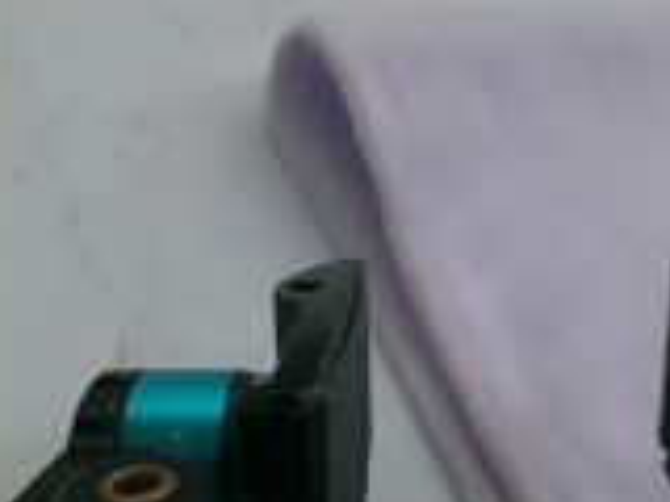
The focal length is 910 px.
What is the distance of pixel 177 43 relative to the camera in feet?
0.67

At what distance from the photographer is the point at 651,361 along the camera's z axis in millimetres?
171

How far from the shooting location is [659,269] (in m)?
0.19

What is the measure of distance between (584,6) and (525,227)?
0.10 meters

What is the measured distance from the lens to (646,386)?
0.546 feet

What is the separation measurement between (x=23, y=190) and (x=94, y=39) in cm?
4.5

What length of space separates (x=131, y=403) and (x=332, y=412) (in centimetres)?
1.8

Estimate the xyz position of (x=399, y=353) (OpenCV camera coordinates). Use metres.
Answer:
(0.012, 0.018, 0.159)

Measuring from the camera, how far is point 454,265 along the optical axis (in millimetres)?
172

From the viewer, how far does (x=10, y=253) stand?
157 mm

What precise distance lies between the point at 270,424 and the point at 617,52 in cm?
18.0

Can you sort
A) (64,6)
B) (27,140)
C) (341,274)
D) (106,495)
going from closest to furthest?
1. (106,495)
2. (341,274)
3. (27,140)
4. (64,6)

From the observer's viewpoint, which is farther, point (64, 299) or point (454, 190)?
point (454, 190)

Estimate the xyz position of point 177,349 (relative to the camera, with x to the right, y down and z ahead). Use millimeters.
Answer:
(-25, 16, 152)

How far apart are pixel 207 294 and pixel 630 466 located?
8.0 cm

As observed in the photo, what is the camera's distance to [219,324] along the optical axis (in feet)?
0.51

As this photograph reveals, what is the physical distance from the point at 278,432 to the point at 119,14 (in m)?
0.15

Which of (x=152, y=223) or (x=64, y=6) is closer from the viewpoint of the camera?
(x=152, y=223)

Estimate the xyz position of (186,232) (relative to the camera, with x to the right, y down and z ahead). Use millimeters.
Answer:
(-26, -3, 168)

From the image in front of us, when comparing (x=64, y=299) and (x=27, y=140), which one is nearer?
(x=64, y=299)

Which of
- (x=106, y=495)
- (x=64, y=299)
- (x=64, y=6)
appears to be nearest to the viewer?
(x=106, y=495)

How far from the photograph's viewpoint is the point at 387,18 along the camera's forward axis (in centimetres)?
21.7

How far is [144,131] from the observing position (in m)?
0.18
